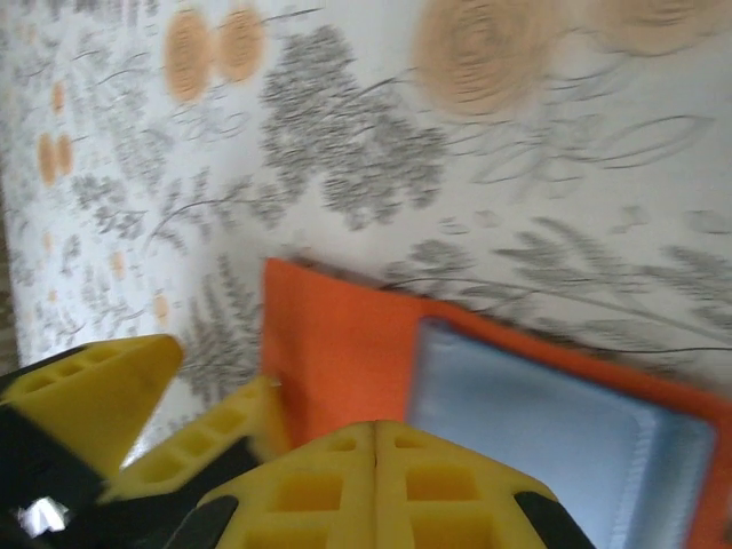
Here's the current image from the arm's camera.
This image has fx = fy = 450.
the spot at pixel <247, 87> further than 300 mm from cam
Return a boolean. False
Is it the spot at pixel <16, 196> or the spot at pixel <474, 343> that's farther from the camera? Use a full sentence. Of the spot at pixel <16, 196> and the spot at pixel <474, 343>, the more remote from the camera is the spot at pixel <16, 196>.
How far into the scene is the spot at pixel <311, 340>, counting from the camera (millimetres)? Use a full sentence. The distance between the camera and the spot at pixel <311, 340> comes out to 163 mm.
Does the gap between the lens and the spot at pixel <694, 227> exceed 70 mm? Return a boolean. True
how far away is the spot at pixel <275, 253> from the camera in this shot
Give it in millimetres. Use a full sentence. The spot at pixel <275, 253> sits 178 mm from the camera.
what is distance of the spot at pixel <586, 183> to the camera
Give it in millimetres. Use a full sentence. The range from the camera to the spot at pixel <586, 183> is 103 mm.
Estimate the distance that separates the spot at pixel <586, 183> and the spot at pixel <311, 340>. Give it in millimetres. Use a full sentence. The 3D distance between the spot at pixel <586, 183> and the spot at pixel <311, 340> comes to 103 mm.
